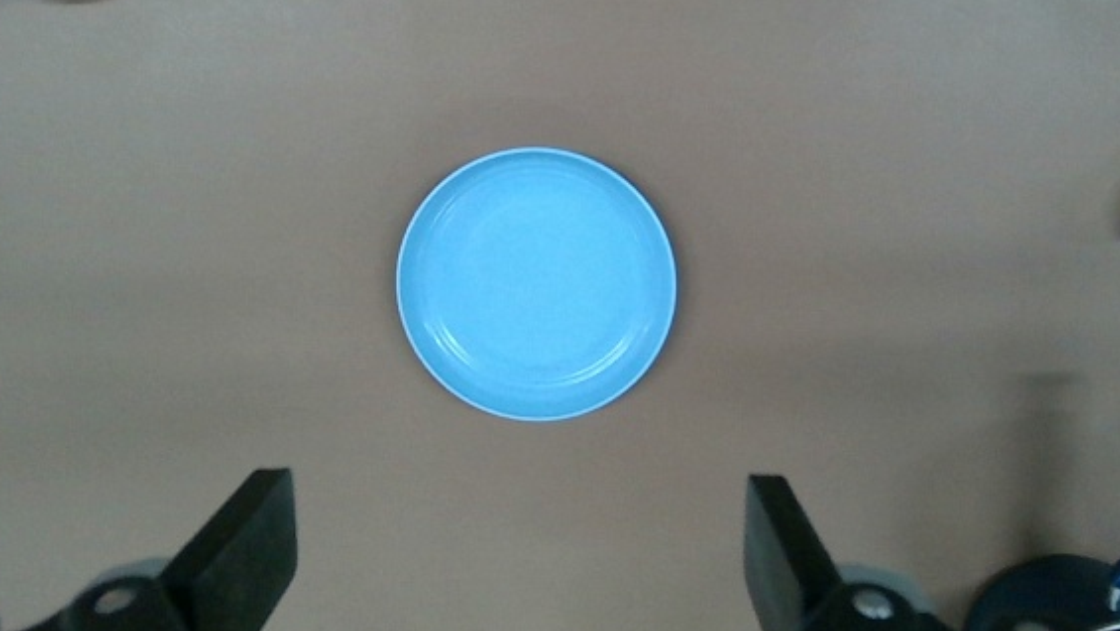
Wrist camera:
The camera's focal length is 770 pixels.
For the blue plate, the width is 0.201 metres.
